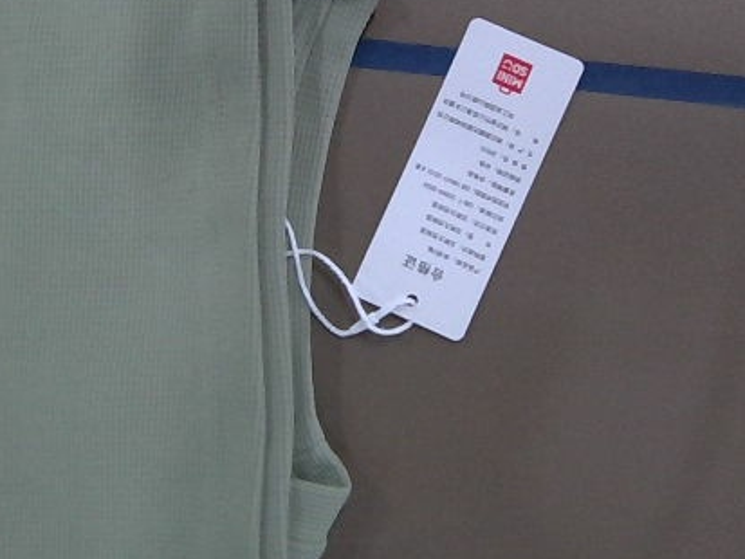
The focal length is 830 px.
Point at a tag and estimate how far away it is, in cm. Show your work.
Pixel: (507, 89)
Endpoints: (404, 318), (529, 40)
Size in pixels = sqrt((529 - 404)**2 + (318 - 40)**2) = 305 px
Actual size ~ 9.9 cm
Depth = focal length * actual size / size in pixels = 830 * 9.9 / 305 = 26.9 cm
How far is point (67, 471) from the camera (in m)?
0.275
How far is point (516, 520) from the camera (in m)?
0.270
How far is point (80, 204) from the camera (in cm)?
27.7
